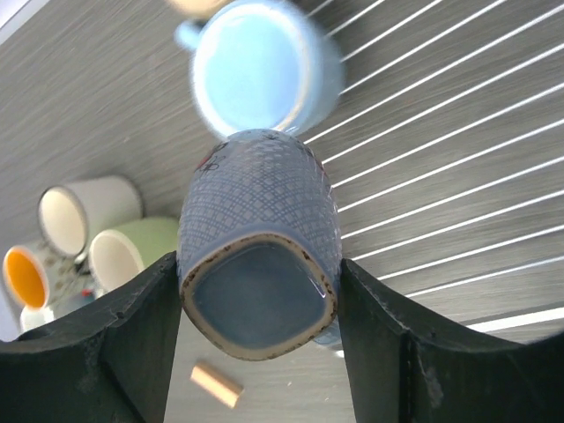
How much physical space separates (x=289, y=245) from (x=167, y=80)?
40.1cm

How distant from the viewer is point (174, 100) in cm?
45.3

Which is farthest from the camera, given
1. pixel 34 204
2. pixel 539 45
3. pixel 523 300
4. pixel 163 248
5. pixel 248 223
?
pixel 34 204

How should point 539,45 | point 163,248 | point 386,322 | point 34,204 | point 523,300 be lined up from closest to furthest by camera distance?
point 386,322 → point 539,45 → point 523,300 → point 163,248 → point 34,204

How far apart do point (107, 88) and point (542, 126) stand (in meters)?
0.48

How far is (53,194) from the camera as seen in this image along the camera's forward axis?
44.7 centimetres

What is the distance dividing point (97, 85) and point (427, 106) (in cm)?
41.3

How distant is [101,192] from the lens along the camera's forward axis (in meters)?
0.46

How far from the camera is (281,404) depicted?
1.620 feet

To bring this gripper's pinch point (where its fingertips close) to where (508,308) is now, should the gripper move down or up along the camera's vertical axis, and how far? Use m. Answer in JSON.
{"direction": "down", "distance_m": 0.069}

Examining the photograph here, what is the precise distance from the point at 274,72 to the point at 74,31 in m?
0.38

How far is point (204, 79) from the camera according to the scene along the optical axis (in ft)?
0.93

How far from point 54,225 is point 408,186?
16.52 inches

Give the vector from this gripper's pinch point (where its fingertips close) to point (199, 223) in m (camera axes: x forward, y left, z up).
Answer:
(-0.028, 0.018, 0.016)

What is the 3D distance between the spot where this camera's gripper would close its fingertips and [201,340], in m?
0.42

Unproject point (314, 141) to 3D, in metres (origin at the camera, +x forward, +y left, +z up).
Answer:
(0.393, -0.032, 0.071)

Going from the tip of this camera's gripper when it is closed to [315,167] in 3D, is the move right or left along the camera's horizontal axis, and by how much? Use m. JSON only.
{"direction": "right", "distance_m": 0.022}

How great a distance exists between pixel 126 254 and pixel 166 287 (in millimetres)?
388

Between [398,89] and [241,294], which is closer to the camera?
[241,294]

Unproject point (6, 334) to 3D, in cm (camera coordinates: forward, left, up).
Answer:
(78.9, 59.5, -26.6)

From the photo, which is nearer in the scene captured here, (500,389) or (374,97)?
(500,389)

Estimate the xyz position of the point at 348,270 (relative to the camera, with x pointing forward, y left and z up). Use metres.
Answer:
(0.122, -0.021, -0.019)

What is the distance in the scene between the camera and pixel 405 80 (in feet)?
1.13

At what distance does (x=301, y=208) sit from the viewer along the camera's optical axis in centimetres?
12.3

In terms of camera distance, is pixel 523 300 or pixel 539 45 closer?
pixel 539 45

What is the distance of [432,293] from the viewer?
37.9 cm

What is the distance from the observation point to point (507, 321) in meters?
0.36
